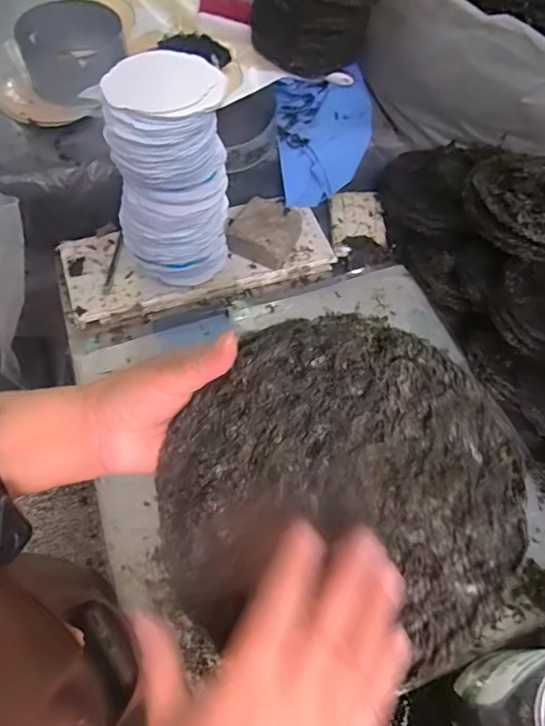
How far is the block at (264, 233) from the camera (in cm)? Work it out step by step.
Endpoints: (230, 217), (296, 244)
Physical size ≈ 12.0 cm
Size in the image = √((296 - 230)² + (244 - 217)²) = 71 px
Focal length ≈ 510 px
Depth = focal length · physical size / size in the image = 510 · 12.0 / 71 = 86.2 cm
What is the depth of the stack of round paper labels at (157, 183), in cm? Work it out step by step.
Endpoints: (162, 50), (167, 285)
Physical size ≈ 33.8 cm
Size in the image = √((167 - 162)² + (285 - 50)²) = 235 px
Depth = focal length · physical size / size in the image = 510 · 33.8 / 235 = 73.4 cm
